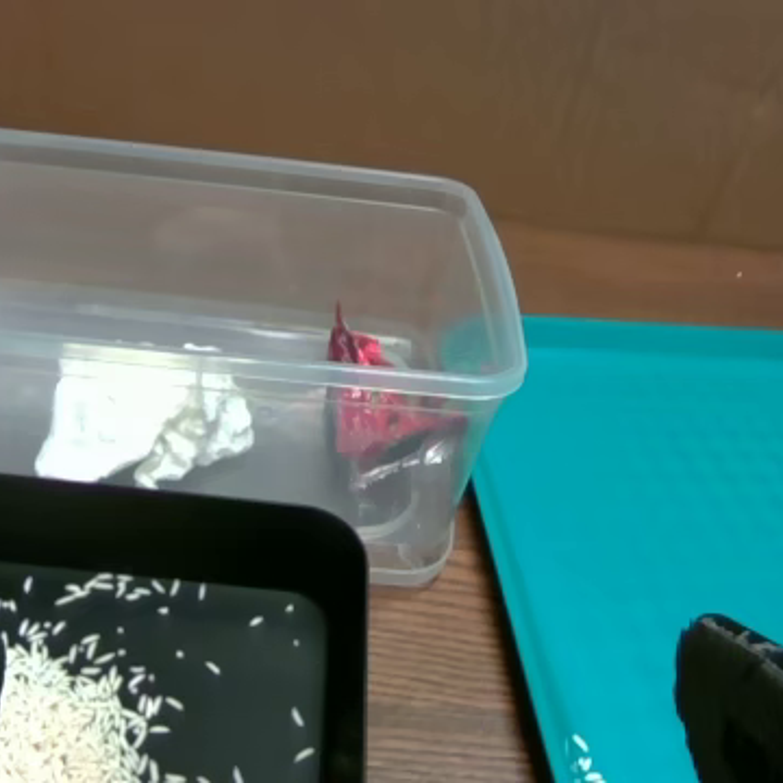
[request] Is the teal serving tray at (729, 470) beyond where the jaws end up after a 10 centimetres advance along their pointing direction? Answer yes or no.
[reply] Yes
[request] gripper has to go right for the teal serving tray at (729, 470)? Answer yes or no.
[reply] Yes
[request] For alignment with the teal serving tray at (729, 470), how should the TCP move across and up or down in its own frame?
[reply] Right 20.4 centimetres and down 12.8 centimetres
